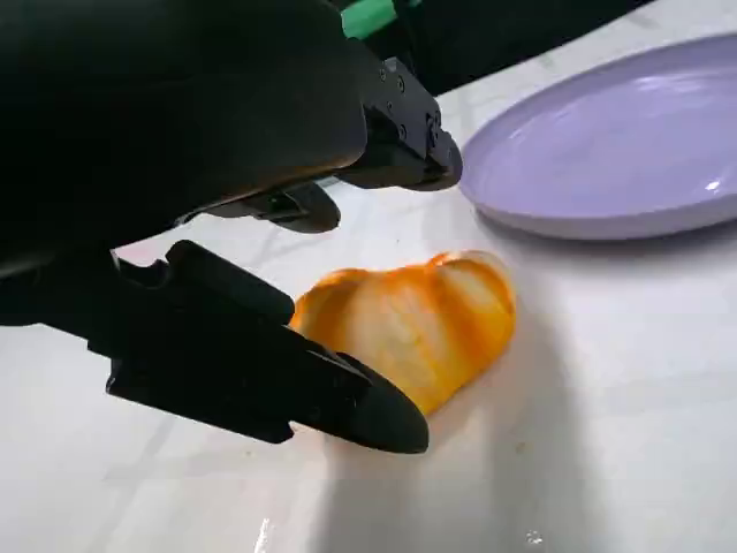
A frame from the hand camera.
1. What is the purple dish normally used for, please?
It is normally used for holding or serving food.
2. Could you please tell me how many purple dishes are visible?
There is one purple dish visible.
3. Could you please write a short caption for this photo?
A black robotic gripper reaches towards an orange and cream item on a white surface.
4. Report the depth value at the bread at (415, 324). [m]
0.160 meters
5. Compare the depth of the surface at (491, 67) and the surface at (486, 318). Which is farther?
the surface at (491, 67)
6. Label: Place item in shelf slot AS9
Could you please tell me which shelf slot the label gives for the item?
Shelf slot AS9
